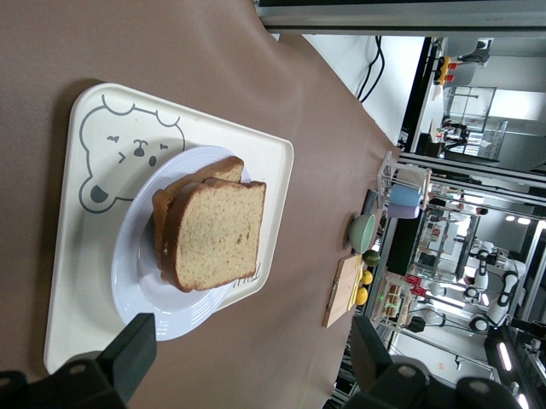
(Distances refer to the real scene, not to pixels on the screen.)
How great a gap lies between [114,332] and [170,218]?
15.0cm

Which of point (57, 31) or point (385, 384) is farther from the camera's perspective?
point (57, 31)

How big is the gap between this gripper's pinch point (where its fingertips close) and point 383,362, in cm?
7.0

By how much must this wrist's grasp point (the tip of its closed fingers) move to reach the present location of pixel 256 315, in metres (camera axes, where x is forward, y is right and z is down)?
(0.463, -0.026, 0.142)

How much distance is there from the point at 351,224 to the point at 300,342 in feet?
1.30

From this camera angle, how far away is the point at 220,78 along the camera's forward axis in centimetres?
38.4

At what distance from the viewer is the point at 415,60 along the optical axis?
132.4 centimetres

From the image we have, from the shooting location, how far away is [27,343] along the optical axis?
10.51 inches

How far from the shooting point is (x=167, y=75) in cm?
31.9

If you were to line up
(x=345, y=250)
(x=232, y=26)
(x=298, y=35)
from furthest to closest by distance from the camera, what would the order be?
(x=345, y=250)
(x=298, y=35)
(x=232, y=26)

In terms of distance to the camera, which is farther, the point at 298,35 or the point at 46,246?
the point at 298,35

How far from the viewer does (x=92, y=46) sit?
0.25m

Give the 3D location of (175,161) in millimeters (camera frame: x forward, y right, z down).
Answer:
(307, -93, -44)

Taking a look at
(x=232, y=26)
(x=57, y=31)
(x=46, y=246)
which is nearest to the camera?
(x=57, y=31)

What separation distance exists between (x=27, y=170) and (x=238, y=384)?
55.4 centimetres

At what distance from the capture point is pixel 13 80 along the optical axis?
21.6 centimetres

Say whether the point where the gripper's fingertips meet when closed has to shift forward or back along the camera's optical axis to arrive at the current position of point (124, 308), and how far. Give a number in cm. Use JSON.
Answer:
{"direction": "forward", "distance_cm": 14.0}

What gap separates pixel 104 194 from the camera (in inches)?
11.51

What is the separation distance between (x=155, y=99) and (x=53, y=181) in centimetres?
11.2

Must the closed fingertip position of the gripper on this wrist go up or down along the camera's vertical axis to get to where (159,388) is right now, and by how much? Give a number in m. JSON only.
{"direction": "down", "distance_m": 0.174}

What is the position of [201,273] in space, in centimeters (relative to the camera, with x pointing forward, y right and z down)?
(32.0, -7.2, 6.4)

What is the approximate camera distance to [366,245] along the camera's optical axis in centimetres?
109.7

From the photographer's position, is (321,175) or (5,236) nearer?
(5,236)

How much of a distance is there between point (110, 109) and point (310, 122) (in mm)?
410

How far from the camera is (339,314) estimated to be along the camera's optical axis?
1.19 m

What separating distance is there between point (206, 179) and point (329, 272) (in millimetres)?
738

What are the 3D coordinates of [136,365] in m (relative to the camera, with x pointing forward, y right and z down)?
(0.131, -0.055, 0.063)
